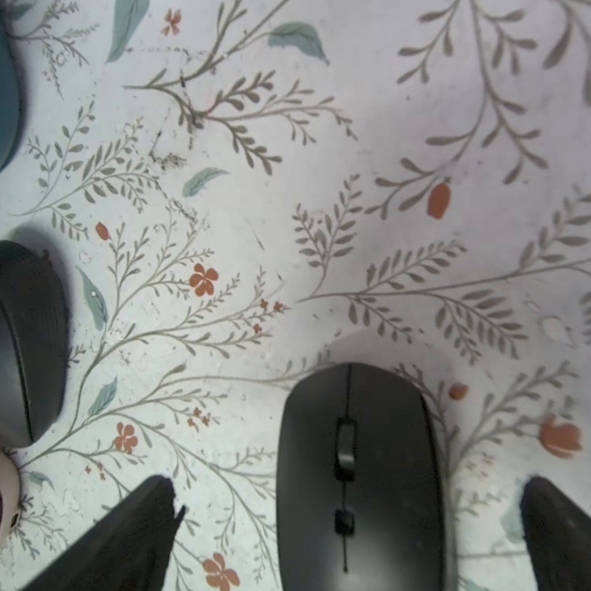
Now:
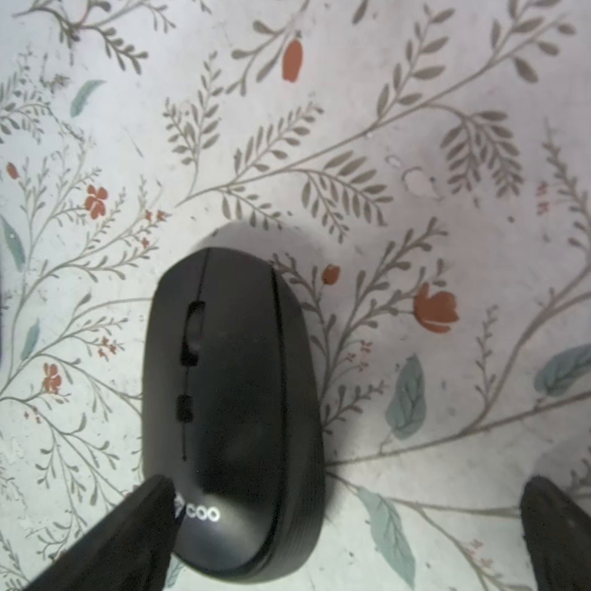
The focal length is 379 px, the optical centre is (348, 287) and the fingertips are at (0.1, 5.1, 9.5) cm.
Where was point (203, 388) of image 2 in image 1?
[363, 505]
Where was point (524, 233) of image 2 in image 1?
out of view
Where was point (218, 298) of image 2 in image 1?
[370, 419]
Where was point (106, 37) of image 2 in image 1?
[235, 133]
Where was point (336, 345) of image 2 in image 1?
[457, 454]
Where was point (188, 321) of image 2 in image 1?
[337, 435]
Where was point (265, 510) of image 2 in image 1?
out of view
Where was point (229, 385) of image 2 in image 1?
[384, 500]
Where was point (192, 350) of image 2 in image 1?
[345, 465]
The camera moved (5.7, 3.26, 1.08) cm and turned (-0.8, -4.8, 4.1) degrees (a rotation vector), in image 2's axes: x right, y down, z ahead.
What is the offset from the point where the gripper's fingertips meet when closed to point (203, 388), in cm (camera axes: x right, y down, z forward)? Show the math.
Same point in image 1: (363, 505)
Lens distortion: small
Corrected for the turn = (363, 505) rotated by (0.8, 4.8, -4.1) degrees = (410, 497)
Parallax in x = 410 - 203 = 207 px
Pixels from centre = 410 - 348 = 62 px
Depth = (focal length · move right - pixels from centre · move ahead) / parallax = (379 · 5.7 - 62 · 1.08) / 207 = (2160.3 - 66.96) / 207 = 2093.34 / 207 = 10.1 cm
Right of the camera ≈ -3.9 cm
Down from the camera ≈ 2.5 cm
From the fingertips = (right, down, depth) - fingertips = (-3.9, 2.5, 10.1) - (0.1, 5.1, 9.5) = (-4.0, -2.6, 0.6) cm
Between the fingers? no
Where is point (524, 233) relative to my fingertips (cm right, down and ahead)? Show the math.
Same point in image 1: out of view, so can't triangulate
Depth by eye ≈ 9.5 cm
Right of the camera = (x - centre x) · depth / focal length = (524 - 348) · 9.5 / 379 = 4.4 cm
Down from the camera = (y - centre y) · depth / focal length = (233 - 287) · 9.5 / 379 = -1.4 cm
From the fingertips = (right, down, depth) - fingertips = (4.4, -1.4, 9.5) - (0.1, 5.1, 9.5) = (4.3, -6.5, 0.0) cm
Between the fingers? no
